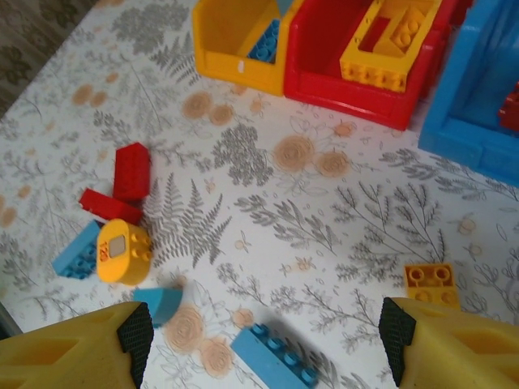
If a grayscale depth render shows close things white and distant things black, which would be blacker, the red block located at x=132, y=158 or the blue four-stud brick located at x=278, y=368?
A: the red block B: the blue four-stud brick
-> A
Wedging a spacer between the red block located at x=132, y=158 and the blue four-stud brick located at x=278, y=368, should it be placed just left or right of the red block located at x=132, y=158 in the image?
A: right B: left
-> A
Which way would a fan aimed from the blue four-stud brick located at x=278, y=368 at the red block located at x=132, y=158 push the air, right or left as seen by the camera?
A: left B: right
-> A
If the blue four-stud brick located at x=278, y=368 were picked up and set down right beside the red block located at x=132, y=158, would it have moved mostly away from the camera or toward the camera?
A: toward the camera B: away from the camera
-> B
